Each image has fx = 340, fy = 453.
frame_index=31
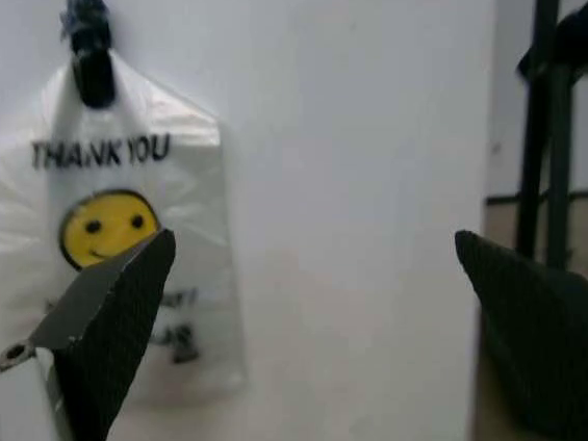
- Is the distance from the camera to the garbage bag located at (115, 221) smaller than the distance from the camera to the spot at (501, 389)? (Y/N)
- Y
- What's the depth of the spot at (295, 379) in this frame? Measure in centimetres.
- 50.2 centimeters
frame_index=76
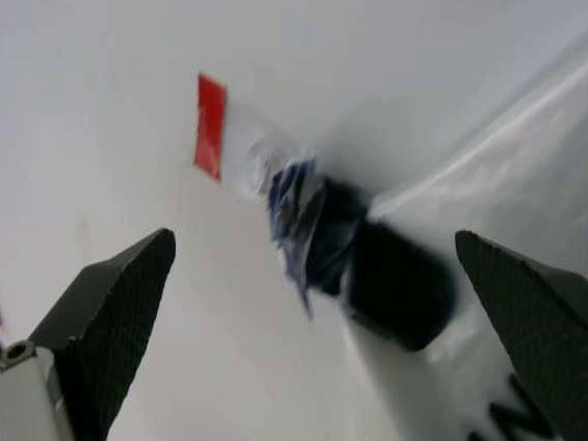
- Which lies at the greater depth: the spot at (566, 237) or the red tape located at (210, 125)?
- The red tape located at (210, 125)
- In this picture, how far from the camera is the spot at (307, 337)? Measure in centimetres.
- 23.8 centimeters
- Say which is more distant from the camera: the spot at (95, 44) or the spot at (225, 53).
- The spot at (95, 44)
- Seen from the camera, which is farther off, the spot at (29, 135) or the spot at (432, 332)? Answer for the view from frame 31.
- The spot at (432, 332)
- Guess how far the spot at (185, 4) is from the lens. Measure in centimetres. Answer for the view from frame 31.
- 42.1 centimeters
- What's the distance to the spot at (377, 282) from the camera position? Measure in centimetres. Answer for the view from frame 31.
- 49.3 centimeters
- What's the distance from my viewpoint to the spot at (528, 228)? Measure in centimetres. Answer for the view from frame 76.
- 13.3 centimeters
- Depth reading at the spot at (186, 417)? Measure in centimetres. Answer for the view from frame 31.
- 49.6 centimeters
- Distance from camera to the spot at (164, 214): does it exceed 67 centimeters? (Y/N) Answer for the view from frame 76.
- N
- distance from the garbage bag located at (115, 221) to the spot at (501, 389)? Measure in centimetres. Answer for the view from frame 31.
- 82.5 centimeters
